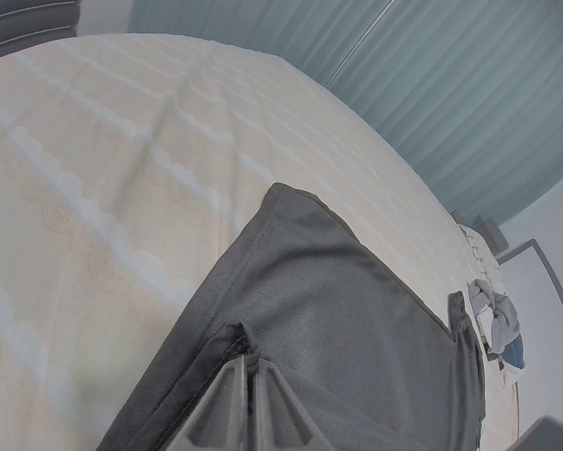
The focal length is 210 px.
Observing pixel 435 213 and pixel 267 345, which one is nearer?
pixel 267 345

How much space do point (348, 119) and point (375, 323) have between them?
0.786 metres

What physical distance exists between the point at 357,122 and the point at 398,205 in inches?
21.21

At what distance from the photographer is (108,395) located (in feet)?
0.182

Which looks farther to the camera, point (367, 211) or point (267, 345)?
point (367, 211)

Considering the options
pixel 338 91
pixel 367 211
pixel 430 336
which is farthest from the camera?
pixel 338 91

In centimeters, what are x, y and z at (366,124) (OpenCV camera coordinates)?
(42.4, -50.4, 100.6)

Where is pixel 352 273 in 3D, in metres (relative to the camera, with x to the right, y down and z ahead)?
(0.068, 0.044, 0.197)

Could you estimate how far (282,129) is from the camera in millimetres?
317

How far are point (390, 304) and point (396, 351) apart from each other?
53 mm

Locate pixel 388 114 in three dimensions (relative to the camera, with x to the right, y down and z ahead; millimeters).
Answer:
(692, -711, 1253)

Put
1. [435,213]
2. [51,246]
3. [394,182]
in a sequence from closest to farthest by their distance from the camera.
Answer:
[51,246], [394,182], [435,213]

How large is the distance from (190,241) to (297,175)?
0.163 meters

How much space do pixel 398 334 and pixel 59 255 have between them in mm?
280

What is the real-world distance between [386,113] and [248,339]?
155.2 cm

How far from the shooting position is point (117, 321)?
0.077 m

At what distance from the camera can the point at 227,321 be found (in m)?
0.108

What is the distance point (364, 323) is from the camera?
0.167 metres

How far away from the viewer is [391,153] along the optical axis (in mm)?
907

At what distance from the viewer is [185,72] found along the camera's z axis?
0.936ft

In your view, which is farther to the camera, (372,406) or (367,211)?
(367,211)

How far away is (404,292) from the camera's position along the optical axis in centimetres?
24.0

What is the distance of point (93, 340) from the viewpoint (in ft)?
0.215
